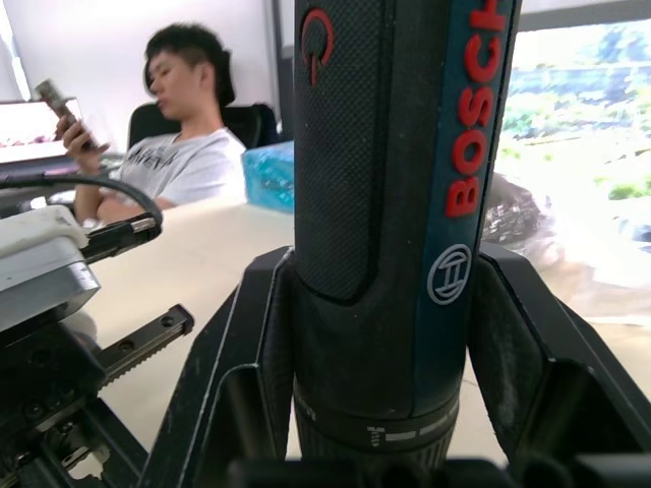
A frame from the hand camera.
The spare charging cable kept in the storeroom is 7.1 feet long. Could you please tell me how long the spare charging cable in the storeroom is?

7.1 feet.

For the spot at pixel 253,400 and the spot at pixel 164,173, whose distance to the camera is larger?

The spot at pixel 164,173

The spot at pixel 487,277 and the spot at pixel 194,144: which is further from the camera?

The spot at pixel 194,144

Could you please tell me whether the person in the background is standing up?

No, they are seated.

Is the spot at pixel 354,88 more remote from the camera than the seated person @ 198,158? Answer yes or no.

No

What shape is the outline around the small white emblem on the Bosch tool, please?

The outline around the emblem is round, like a circle.

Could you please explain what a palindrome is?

A palindrome is a word or phrase that reads the same forwards and backwards, such as "level".

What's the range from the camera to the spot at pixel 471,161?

About 6.2 centimetres

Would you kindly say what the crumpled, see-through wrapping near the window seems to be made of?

Clear plastic.

